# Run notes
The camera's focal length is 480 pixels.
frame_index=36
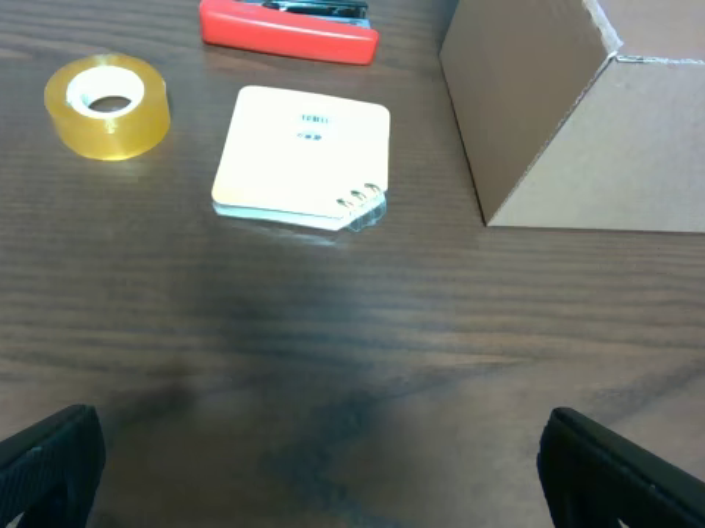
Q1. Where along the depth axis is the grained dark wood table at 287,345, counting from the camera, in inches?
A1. 7.7

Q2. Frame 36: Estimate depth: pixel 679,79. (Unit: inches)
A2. 6.7

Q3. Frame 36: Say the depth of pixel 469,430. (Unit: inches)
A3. 7.5

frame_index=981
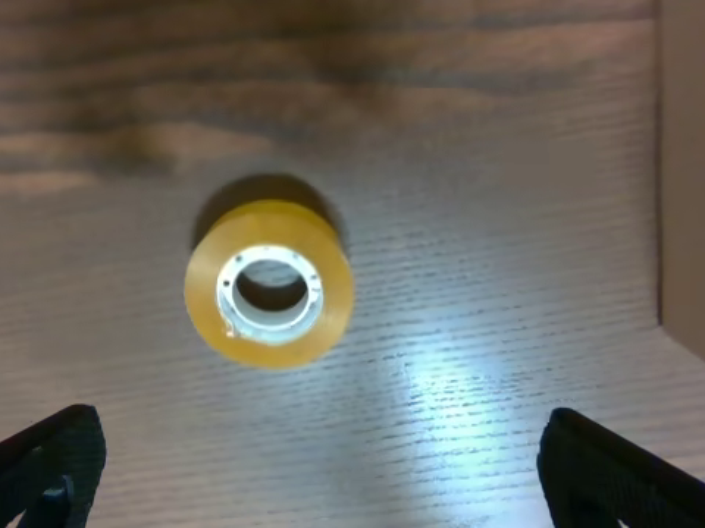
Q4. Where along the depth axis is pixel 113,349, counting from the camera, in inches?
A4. 6.9

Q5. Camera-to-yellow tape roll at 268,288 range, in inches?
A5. 6.8

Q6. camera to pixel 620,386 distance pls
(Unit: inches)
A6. 8.0

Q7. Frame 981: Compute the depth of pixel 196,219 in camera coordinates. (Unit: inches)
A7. 6.4

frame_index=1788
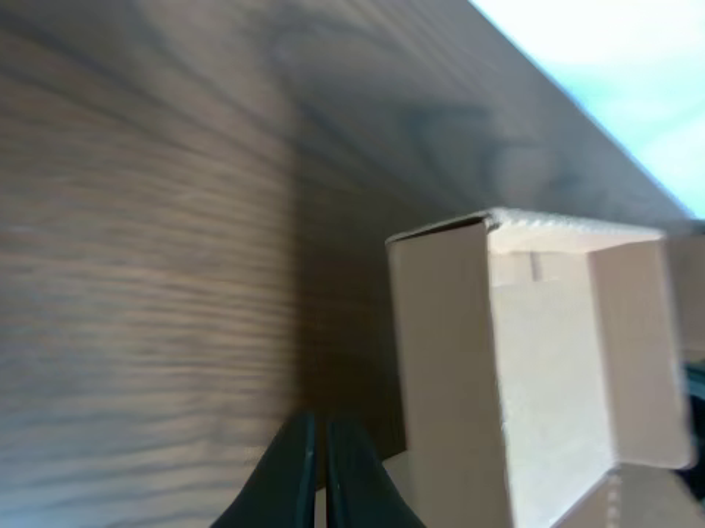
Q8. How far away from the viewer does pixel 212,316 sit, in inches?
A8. 8.0

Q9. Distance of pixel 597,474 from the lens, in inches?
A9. 11.1

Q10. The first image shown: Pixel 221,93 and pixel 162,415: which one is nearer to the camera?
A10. pixel 162,415

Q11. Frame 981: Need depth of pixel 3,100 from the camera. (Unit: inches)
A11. 5.6

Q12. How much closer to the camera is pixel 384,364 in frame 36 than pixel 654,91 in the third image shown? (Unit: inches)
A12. 11.3

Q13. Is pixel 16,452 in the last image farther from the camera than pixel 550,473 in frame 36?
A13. yep

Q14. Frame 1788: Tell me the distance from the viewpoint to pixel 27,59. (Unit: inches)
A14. 5.8

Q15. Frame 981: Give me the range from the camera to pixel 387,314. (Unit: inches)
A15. 7.1

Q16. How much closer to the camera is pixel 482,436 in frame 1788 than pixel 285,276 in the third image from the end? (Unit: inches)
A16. 2.3

